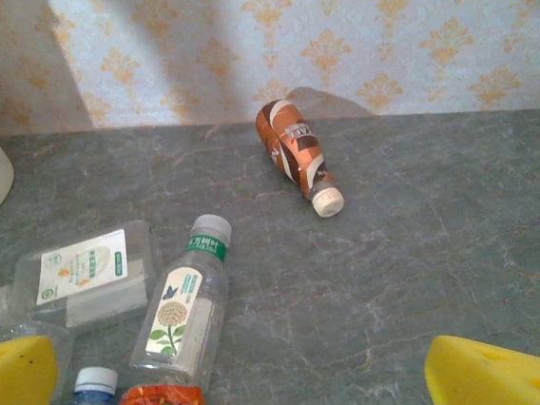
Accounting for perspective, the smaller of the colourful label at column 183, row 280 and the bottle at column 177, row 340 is the colourful label.
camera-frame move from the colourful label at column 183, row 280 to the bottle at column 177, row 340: 0 millimetres to the left, 40 millimetres down and 34 millimetres back
